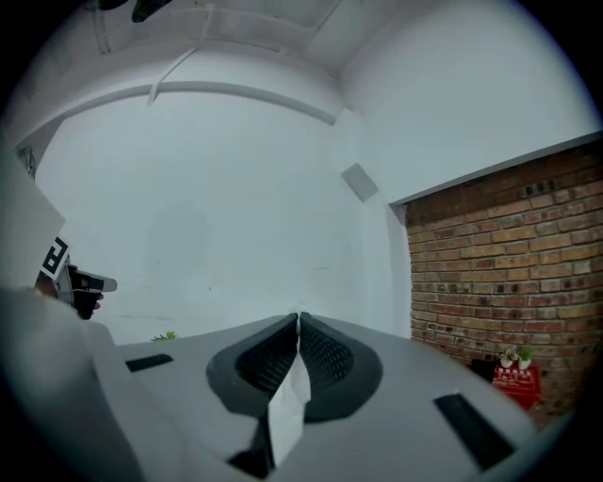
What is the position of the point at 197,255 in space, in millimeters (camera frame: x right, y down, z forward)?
(-377, 41, 446)

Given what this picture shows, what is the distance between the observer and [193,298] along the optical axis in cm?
41.8

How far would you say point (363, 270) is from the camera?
0.770 metres

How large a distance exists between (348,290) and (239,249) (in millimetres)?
562

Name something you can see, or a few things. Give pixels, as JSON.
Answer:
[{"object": "wet wipe", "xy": [288, 410]}]

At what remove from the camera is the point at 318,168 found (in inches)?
28.80

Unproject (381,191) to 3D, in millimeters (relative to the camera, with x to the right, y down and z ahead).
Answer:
(445, -296, 714)

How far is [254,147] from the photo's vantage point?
0.586 m

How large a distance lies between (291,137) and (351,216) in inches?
22.25

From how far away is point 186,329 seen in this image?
384mm

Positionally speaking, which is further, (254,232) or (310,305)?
(310,305)

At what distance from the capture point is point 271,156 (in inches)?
24.37

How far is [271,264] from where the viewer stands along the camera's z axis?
562mm

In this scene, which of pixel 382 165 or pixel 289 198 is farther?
pixel 382 165

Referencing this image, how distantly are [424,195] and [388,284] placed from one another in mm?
501

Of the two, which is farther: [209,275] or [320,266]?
[320,266]

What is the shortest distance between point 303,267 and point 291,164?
0.513 meters

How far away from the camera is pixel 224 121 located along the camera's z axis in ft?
1.733
